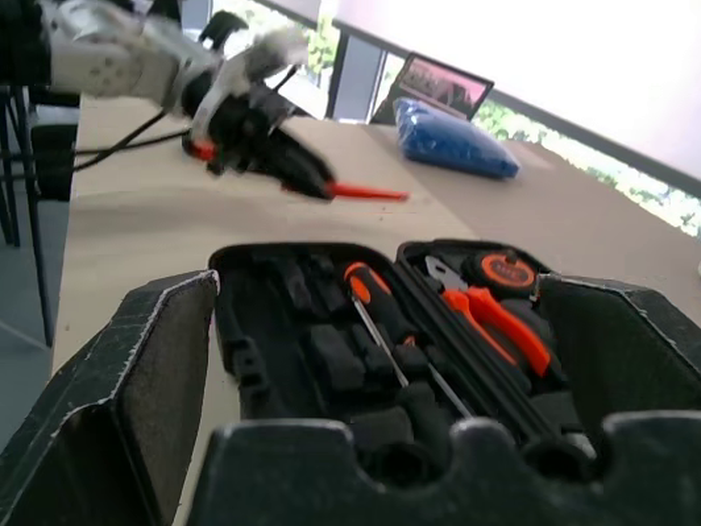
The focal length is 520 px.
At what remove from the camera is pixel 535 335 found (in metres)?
0.361

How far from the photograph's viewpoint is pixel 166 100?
1.334 feet

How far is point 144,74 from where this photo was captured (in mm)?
385

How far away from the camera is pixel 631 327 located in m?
0.073

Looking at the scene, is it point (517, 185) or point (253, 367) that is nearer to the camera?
point (253, 367)

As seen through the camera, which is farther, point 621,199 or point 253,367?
point 621,199

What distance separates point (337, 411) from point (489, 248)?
0.251 m

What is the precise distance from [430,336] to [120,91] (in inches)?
11.36

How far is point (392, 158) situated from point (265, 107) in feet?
1.170

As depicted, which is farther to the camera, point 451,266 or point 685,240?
point 685,240

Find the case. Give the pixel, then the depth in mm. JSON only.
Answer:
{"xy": [324, 355], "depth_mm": 303}

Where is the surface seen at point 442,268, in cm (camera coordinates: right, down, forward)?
(7.5, 0.4, 42.8)

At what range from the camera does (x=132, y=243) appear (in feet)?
1.268

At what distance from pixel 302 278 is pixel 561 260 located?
316mm

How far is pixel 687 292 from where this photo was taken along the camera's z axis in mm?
554

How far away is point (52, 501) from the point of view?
0.054 meters

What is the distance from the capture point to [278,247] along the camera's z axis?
0.384 meters

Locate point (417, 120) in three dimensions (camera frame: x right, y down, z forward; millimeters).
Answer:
(90, -193, 706)
